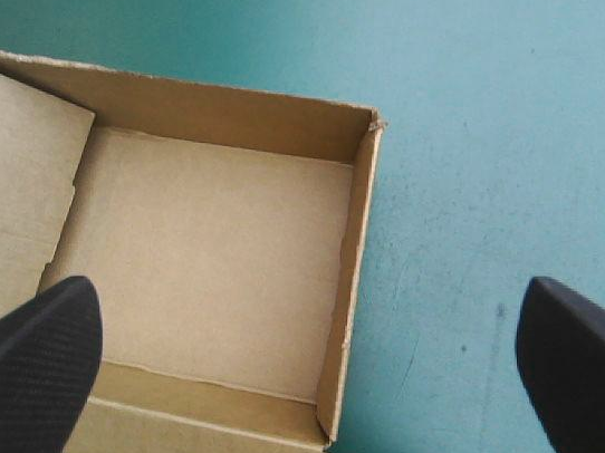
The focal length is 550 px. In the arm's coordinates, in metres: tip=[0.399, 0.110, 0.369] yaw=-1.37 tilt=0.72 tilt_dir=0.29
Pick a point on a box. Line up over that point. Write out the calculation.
Box: pixel (209, 206)
Going straight down, the gripper lands at: (329, 354)
Gap right in the picture ≈ -0.093 m
Gap up in the picture ≈ 0.109 m
Picture right, in the arm's axes = (cos(yaw), sin(yaw)) = (cos(-1.37), sin(-1.37)) = (0.199, -0.980)
Picture up, in the arm's axes = (-sin(yaw), cos(yaw)) = (0.980, 0.199)
Move = gap right * picture right + gap up * picture up = -0.093 * (0.199, -0.980) + 0.109 * (0.980, 0.199) = (0.088, 0.113) m
Goal = tip + move = (0.399, 0.110) + (0.088, 0.113) = (0.487, 0.223) m
Length of the move = sqrt(0.088^2 + 0.113^2) = 0.143 m
Lined up before moving (within 0.02 m)? 0.143 >= 0.02, so no
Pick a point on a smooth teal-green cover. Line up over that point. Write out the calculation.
Smooth teal-green cover: pixel (505, 46)
Going straight down, the gripper lands at: (329, 354)
Gap right in the picture ≈ 0.144 m
Gap up in the picture ≈ 0.246 m
Picture right, in the arm's axes = (cos(yaw), sin(yaw)) = (cos(-1.37), sin(-1.37)) = (0.199, -0.980)
Picture up, in the arm's axes = (-sin(yaw), cos(yaw)) = (0.980, 0.199)
Move = gap right * picture right + gap up * picture up = 0.144 * (0.199, -0.980) + 0.246 * (0.980, 0.199) = (0.270, -0.092) m
Goal = tip + move = (0.399, 0.110) + (0.270, -0.092) = (0.669, 0.018) m
Length of the move = sqrt(0.270^2 + (-0.092)^2) = 0.285 m
Lined up before moving (within 0.02 m)? 0.285 >= 0.02, so no
